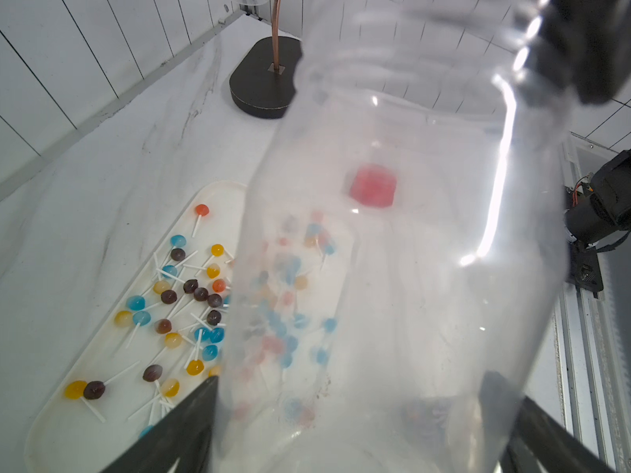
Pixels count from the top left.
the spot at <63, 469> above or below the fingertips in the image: below
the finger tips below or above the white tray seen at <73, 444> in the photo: above
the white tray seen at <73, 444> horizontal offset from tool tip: 23 cm left
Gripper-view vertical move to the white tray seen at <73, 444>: down
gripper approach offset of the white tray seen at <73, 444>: 6 cm
